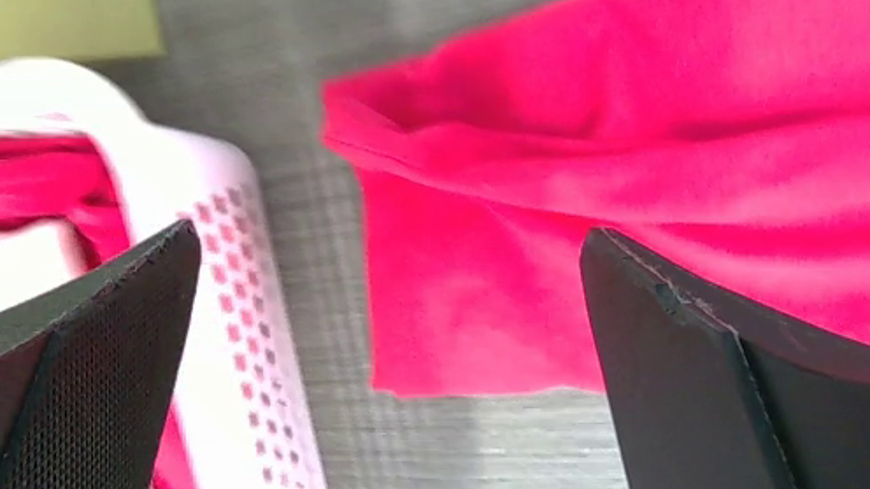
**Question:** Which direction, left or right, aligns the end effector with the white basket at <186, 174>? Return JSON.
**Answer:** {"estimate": "left"}

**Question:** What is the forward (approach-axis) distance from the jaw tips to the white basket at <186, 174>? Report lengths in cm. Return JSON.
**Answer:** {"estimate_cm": 6}

